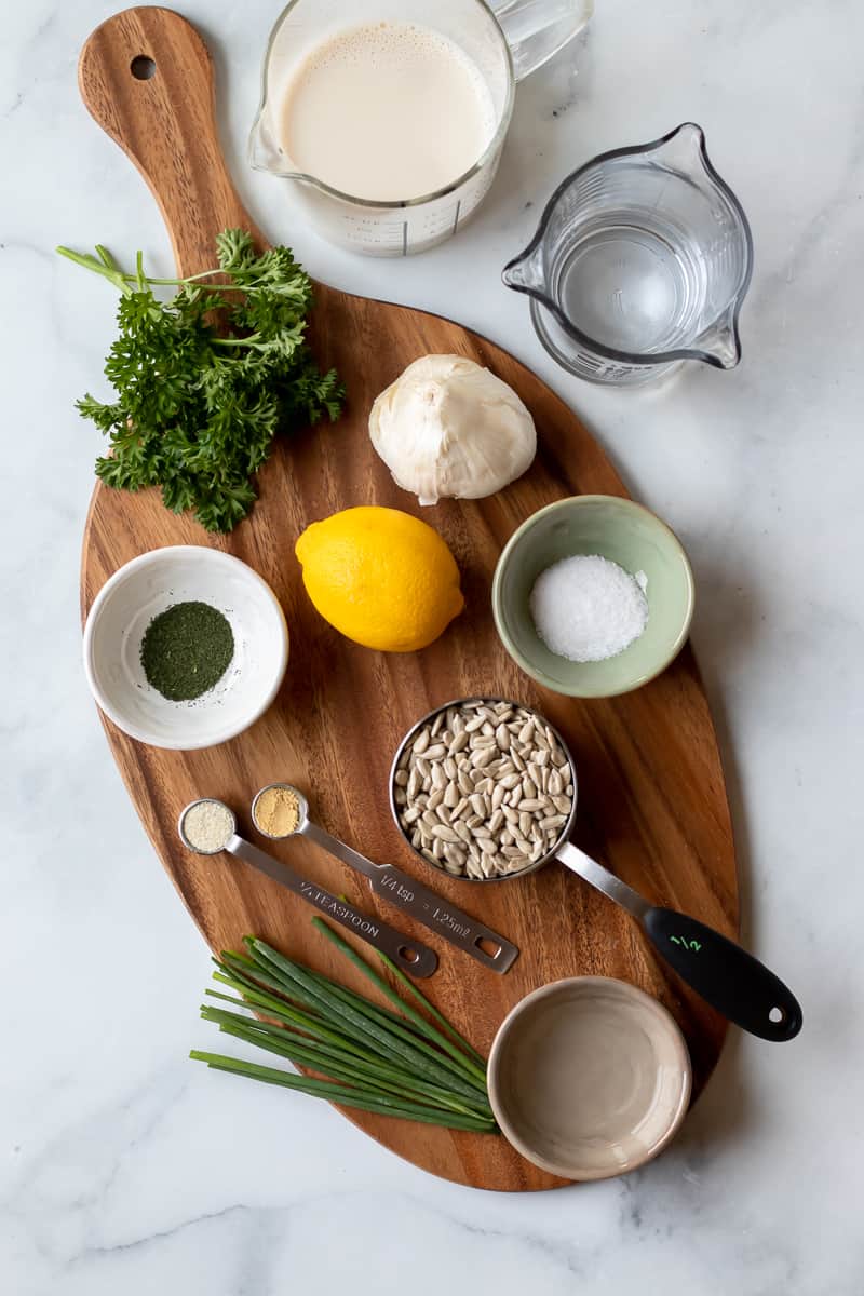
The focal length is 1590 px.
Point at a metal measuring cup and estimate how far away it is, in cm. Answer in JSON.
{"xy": [658, 922], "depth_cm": 56.6}
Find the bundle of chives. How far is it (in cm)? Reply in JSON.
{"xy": [348, 1039], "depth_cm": 59.4}
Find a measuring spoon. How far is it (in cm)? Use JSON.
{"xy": [403, 892], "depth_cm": 59.2}
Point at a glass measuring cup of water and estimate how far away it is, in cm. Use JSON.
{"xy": [638, 265], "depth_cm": 60.8}
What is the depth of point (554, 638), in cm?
58.2
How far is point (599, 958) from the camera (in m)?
0.592
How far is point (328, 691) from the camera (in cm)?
60.1
